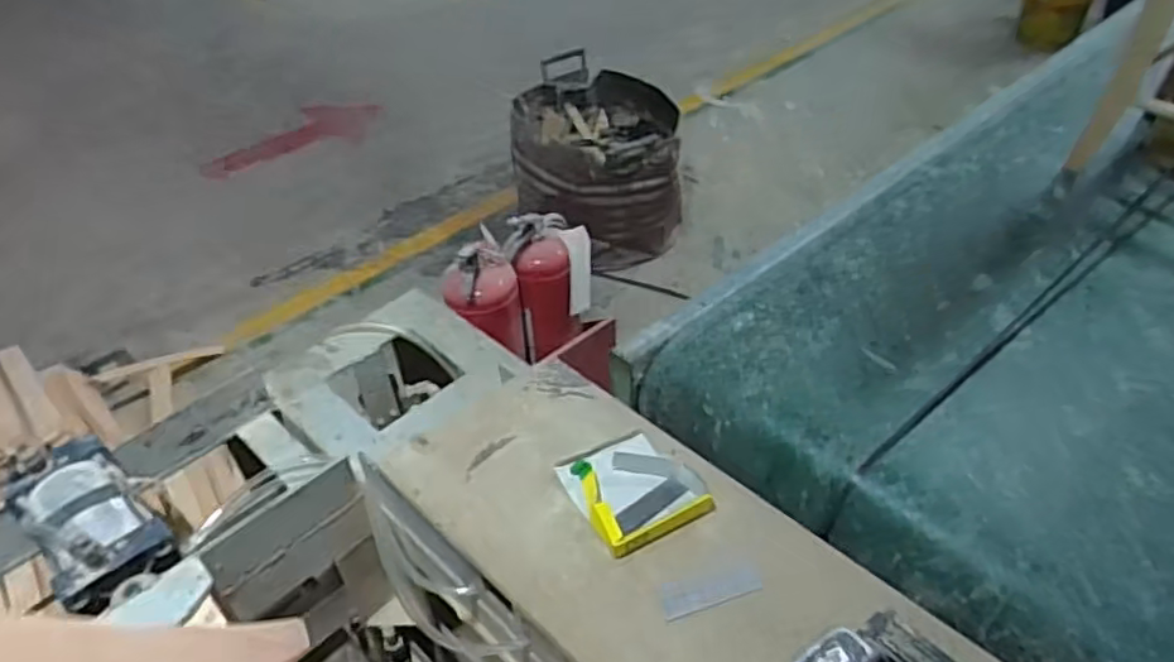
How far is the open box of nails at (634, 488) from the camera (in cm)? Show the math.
Edges: (590, 524), (694, 470)
Real span: about 12.7 cm
Span in the image = sqrt((694 - 590)^2 + (524 - 470)^2) = 117 px
Focal length: about 790 px
Distance = focal length * real span / span in the image = 790 * 12.7 / 117 = 85.8 cm
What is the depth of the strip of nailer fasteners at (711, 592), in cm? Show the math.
Edges: (661, 605), (759, 572)
Real span: about 10.1 cm
Span in the image = sqrt((759 - 661)^2 + (605 - 572)^2) = 103 px
Distance = focal length * real span / span in the image = 790 * 10.1 / 103 = 77.5 cm
